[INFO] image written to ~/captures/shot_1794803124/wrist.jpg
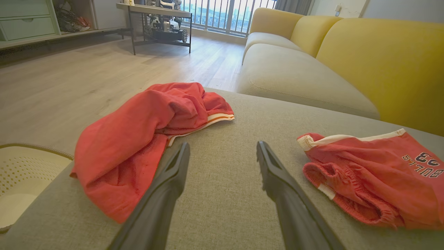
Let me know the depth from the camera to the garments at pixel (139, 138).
0.202 metres
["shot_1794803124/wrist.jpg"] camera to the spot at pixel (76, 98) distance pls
1.023 metres
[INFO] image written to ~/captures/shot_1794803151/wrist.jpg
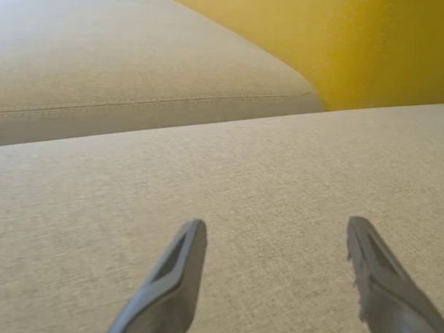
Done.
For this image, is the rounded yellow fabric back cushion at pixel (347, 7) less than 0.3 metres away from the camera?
nope
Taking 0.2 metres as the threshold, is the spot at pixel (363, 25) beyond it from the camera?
yep
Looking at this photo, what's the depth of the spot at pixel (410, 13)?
0.541 metres
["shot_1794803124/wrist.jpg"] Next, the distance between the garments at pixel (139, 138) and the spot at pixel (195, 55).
2.228 metres
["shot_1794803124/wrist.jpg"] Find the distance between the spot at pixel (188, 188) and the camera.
0.206 metres
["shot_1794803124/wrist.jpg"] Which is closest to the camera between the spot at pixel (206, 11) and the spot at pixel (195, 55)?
the spot at pixel (195, 55)
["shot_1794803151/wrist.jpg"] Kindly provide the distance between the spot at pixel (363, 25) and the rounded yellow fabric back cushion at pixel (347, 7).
0.046 metres
